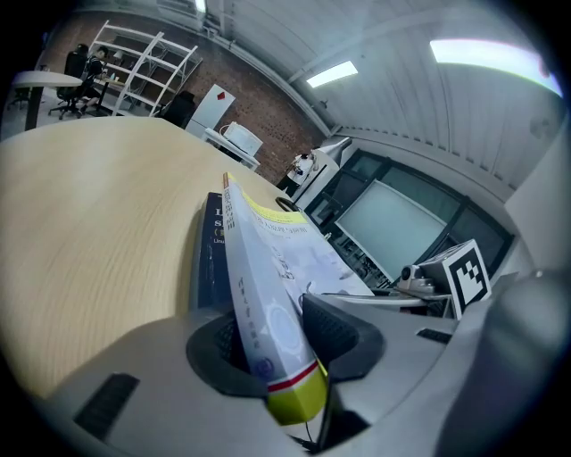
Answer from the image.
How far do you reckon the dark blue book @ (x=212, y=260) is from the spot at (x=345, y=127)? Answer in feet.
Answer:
13.7
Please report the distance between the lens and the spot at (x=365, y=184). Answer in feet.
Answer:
7.9
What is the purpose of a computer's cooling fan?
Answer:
It moves air through the computer to carry heat away from its components.
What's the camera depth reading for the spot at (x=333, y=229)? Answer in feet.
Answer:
9.2
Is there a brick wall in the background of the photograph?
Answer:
Yes, there is.
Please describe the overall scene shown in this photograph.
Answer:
A wide-angle view shows a gripper at a light wooden table in a spacious indoor room, with books in front of it. Behind the table are white metal shelves, dark chairs and a brick wall. A large pale board stands before dark-framed windows on the right, and bright lights hang from the ceiling.
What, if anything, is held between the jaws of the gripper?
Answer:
A pale book with yellow edges.
